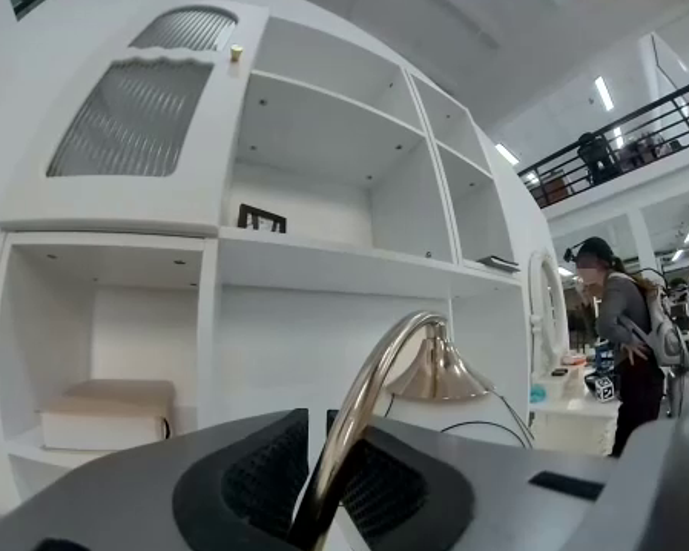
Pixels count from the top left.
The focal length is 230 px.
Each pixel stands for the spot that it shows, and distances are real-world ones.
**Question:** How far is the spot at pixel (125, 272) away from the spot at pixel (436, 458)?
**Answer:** approximately 17 inches

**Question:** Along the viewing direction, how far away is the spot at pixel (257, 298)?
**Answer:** approximately 19 inches

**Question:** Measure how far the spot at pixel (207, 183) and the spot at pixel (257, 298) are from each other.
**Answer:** approximately 12 inches

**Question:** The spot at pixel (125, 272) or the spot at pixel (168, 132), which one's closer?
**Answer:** the spot at pixel (168, 132)

